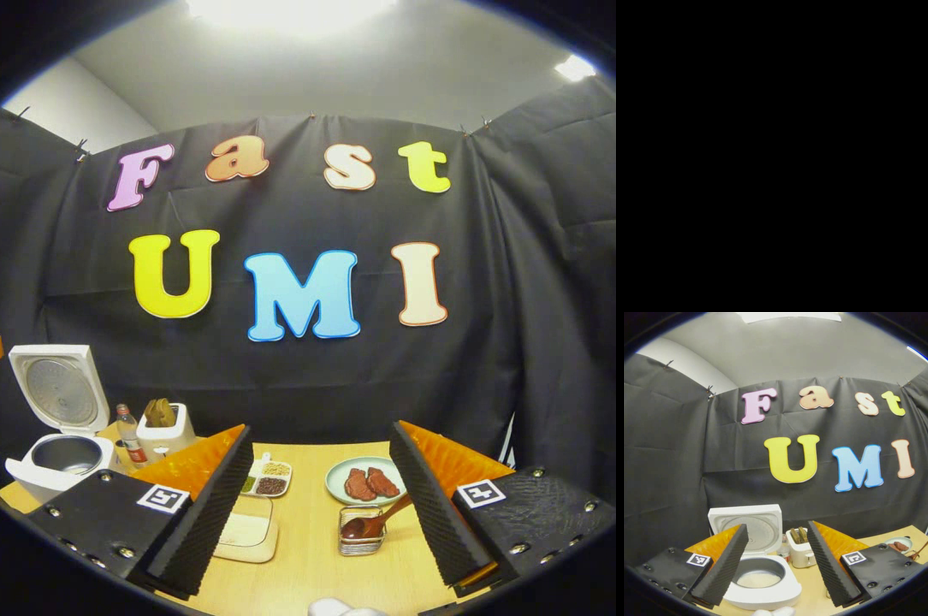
Q1. Need depth of the toaster at (164, 436) from the camera. Round it.
A1. 48 cm

Q2. At what distance from the camera does the small bottle at (128, 434) appear? Round it.
A2. 48 cm

Q3. How far away does the surface at (205, 308) sit from the point where this was shot? Round it.
A3. 81 cm

Q4. How far does the camera sit from the surface at (88, 356)? Round it.
A4. 40 cm

Q5. Give me the range from the camera to the surface at (425, 326). Round it.
A5. 82 cm

Q6. What's the camera's distance to the surface at (299, 362)? Round it.
A6. 82 cm

